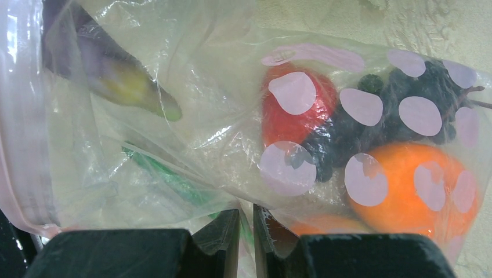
Where does the red fruit at (286, 127) sit, left or right, with respect to the gripper?
right
What's the approach-axis offset to the red fruit at (286, 127) from the fingertips in cm?
5.7
